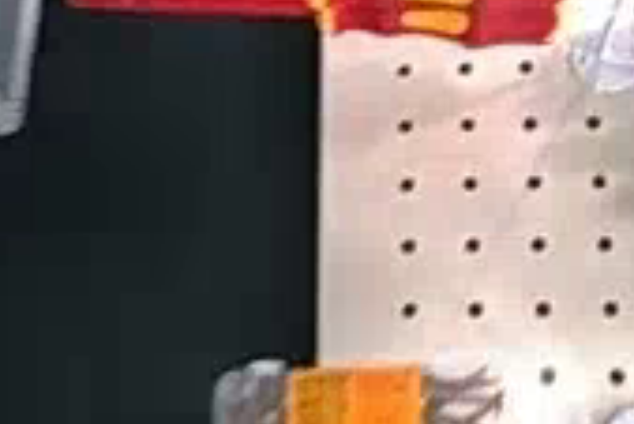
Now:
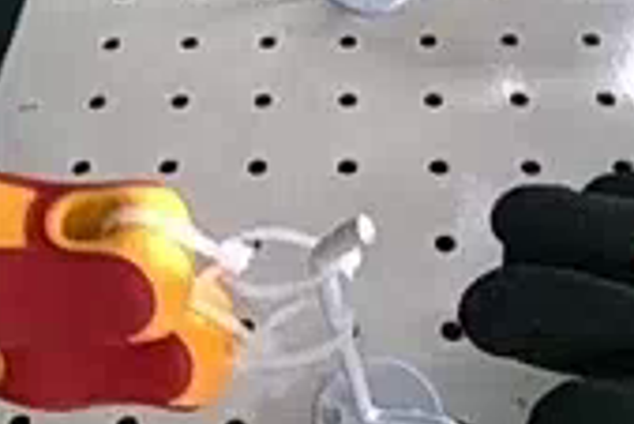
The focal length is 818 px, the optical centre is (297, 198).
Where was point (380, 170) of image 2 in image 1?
out of view
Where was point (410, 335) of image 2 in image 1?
[620, 12]
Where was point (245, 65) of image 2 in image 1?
out of view
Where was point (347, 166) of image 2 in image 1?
out of view
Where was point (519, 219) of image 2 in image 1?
out of view
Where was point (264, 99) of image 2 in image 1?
out of view
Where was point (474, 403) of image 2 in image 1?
out of view
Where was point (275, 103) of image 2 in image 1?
out of view
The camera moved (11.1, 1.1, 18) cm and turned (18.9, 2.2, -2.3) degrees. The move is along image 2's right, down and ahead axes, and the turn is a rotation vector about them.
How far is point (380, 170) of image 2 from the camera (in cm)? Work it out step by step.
In image 1: out of view, so can't triangulate
Depth by eye ≈ 26.1 cm
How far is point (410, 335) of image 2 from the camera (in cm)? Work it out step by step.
In image 1: (620, 12)
Lens distortion: small
Corrected for the turn = (620, 12) rotated by (-18.9, -2.2, 2.3) degrees = (581, 298)
Disparity in x = 581 - 410 = 171 px
Pixels from centre = 581 - 297 = 284 px
Depth = (focal length * move right - pixels from centre * move ahead) / disparity = (818 * 11.1 - 284 * 18) / 171 = (9079.8 - 5112) / 171 = 3967.8 / 171 = 23.2 cm
